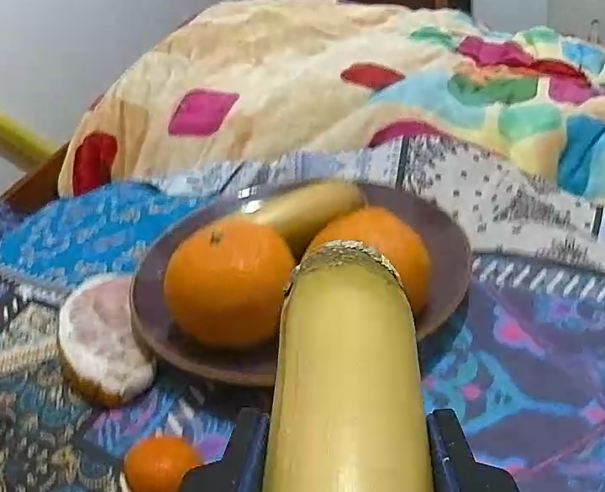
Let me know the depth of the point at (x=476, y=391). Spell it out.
Two hundred twenty-six millimetres

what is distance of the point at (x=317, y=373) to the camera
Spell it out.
One hundred ten millimetres

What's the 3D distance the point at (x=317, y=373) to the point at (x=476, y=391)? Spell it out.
One hundred forty-five millimetres

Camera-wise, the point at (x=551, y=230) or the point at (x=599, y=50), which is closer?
The point at (x=551, y=230)

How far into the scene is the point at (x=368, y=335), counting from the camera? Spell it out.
One hundred sixteen millimetres

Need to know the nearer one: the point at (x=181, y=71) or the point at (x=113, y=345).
The point at (x=113, y=345)

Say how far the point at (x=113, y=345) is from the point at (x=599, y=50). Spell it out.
One thousand fifty-five millimetres

